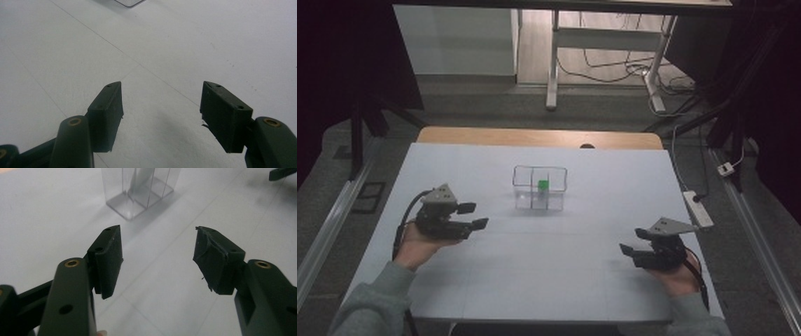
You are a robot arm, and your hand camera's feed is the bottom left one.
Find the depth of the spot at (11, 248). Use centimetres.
19.5 cm
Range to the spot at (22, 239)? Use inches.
8.0 in
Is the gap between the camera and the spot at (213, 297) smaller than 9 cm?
Nope
